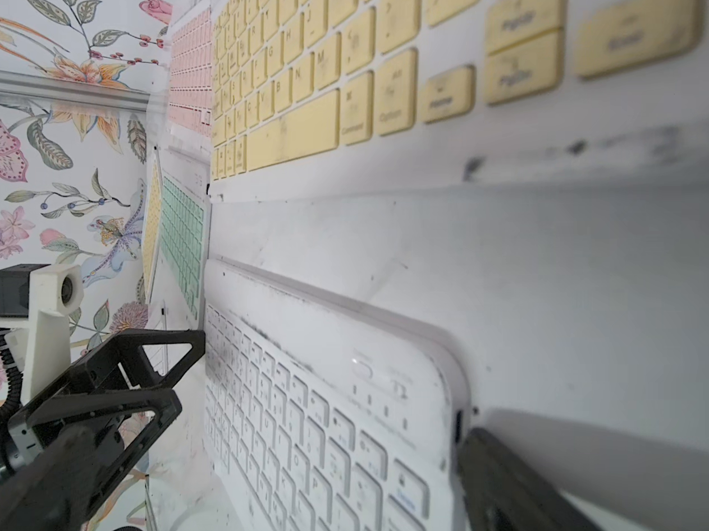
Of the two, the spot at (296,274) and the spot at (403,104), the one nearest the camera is the spot at (403,104).
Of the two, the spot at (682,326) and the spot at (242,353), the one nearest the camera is the spot at (682,326).
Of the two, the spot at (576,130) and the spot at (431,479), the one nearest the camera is the spot at (576,130).
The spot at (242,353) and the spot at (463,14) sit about 20.4 centimetres from each other.
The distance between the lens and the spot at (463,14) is 8.4 centimetres.
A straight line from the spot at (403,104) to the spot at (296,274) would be 10.3 centimetres long.
